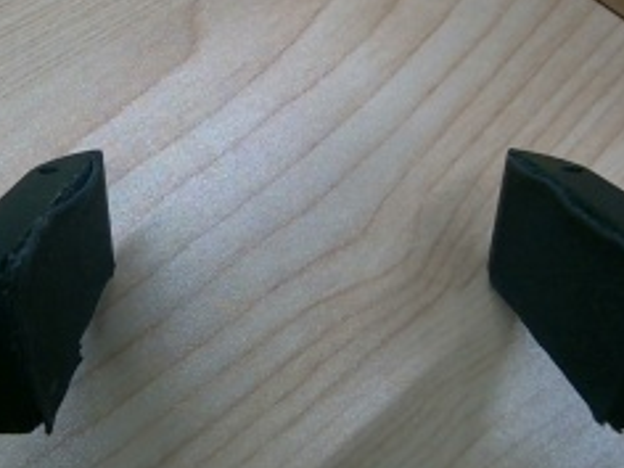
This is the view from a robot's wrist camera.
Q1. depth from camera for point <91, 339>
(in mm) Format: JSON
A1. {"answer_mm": 97}

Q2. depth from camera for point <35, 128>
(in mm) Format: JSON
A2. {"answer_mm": 112}

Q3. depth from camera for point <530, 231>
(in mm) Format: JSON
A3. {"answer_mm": 87}

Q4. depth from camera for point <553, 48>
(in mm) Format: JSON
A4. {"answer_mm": 129}

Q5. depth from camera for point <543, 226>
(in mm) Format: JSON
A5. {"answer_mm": 84}

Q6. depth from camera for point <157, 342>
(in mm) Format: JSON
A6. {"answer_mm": 98}

